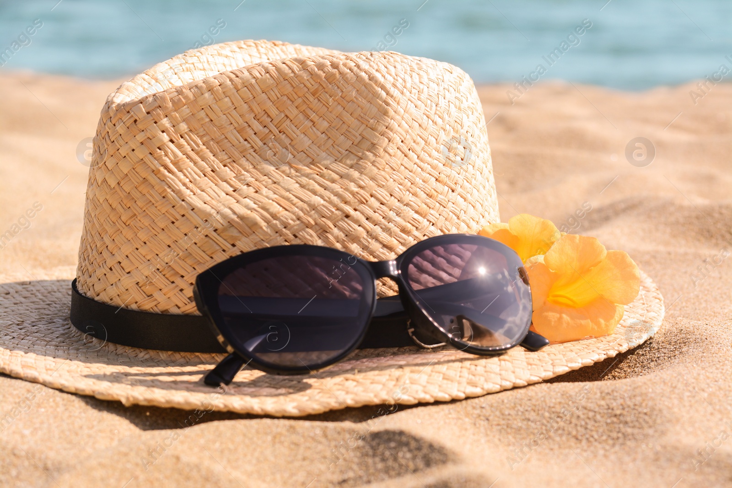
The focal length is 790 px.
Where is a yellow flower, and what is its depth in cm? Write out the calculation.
Position in the image: (580, 288)
Edges: (533, 316), (631, 259)
Size in the image = √((631 - 533)² + (316 - 259)²) = 113 px
Physical size ≈ 5.3 cm
Depth = focal length × physical size / size in the image = 790 × 5.3 / 113 = 37.1 cm
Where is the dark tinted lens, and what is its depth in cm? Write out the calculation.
Position in the image: (296, 308)
Edges: (221, 312), (370, 306)
Size in the image = √((370 - 221)² + (312 - 306)²) = 149 px
Physical size ≈ 6.3 cm
Depth = focal length × physical size / size in the image = 790 × 6.3 / 149 = 33.4 cm
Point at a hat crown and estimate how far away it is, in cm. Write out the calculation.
Position in the image: (276, 164)
Edges: (86, 205), (484, 123)
Size in the image = √((484 - 86)² + (205 - 123)²) = 406 px
Physical size ≈ 18.6 cm
Depth = focal length × physical size / size in the image = 790 × 18.6 / 406 = 36.2 cm
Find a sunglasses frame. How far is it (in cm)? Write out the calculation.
Position in the image: (366, 272)
Edges: (196, 304), (527, 284)
Size in the image = √((527 - 196)² + (304 - 284)²) = 332 px
Physical size ≈ 14.1 cm
Depth = focal length × physical size / size in the image = 790 × 14.1 / 332 = 33.6 cm
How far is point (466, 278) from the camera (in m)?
0.355
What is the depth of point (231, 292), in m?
0.334
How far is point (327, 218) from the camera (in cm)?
35.1
